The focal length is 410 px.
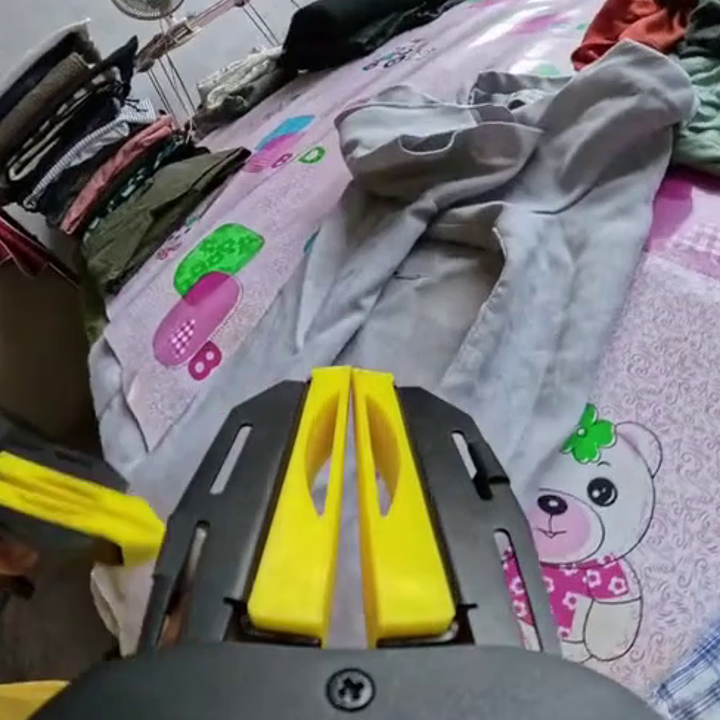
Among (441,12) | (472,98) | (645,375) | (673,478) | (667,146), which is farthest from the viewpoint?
(441,12)

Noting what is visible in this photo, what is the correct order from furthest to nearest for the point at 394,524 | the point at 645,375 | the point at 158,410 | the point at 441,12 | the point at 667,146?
the point at 441,12 → the point at 158,410 → the point at 667,146 → the point at 645,375 → the point at 394,524

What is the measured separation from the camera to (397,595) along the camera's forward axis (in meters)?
0.06

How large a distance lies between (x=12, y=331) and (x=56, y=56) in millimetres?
1455

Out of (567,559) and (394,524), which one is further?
(567,559)

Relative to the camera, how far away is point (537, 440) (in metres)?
0.18

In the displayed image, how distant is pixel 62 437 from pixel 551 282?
232.0 cm

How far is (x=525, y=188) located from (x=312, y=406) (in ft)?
0.90

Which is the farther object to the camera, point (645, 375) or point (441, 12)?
point (441, 12)

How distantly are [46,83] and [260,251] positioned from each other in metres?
0.75

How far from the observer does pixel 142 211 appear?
2.177 ft

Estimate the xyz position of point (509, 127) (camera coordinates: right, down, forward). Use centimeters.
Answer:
(11.8, -18.0, 28.3)

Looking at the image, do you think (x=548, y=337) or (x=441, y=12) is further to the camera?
(x=441, y=12)

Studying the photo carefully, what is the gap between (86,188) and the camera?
2.477 feet

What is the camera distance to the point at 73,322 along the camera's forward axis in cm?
170.6

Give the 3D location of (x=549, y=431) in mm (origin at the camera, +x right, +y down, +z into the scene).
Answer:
(91, 34, 185)

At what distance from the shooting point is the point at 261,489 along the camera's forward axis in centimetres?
7.7

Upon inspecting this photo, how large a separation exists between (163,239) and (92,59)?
23.04 inches

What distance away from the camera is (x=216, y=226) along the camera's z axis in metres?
0.54

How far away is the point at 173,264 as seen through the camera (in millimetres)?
510

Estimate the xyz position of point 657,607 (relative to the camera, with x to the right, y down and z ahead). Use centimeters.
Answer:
(12.6, 10.2, 12.8)

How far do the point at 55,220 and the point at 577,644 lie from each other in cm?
107.3

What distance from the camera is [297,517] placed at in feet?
0.24
